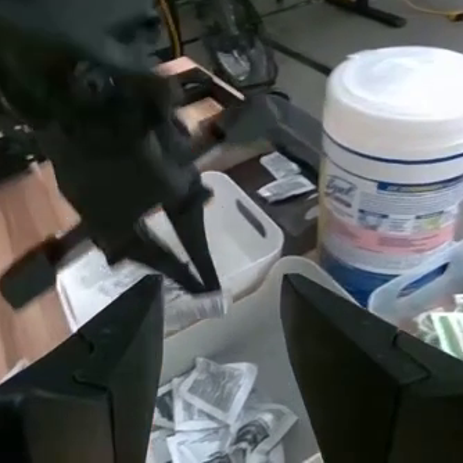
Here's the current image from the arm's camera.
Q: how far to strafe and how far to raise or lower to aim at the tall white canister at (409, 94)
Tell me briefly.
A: That's 13.0 cm right and 2.7 cm up.
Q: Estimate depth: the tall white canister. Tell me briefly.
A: I'd estimate 28.2 cm.
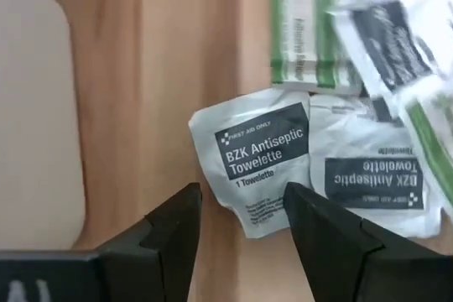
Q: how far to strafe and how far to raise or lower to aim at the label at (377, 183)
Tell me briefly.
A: That's 4.7 cm right and 1.1 cm up.
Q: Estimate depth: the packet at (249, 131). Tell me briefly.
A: I'd estimate 10.6 cm.
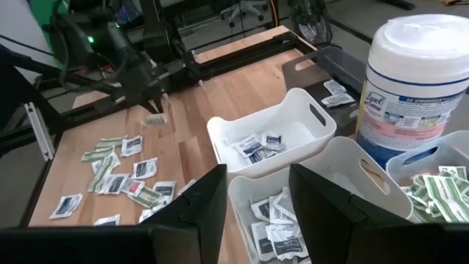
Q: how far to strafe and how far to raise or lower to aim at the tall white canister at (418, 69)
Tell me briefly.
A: That's 17.5 cm right and 3.1 cm up.
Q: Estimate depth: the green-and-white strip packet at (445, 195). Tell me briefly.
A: I'd estimate 29.7 cm.
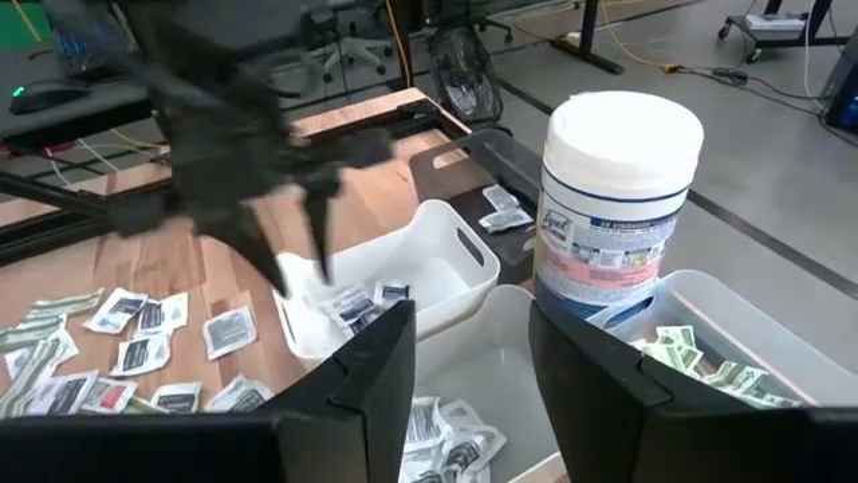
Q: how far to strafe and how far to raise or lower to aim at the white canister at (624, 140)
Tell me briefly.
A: That's 11.2 cm right and 1.8 cm up.
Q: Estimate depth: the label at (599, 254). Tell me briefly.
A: I'd estimate 32.4 cm.
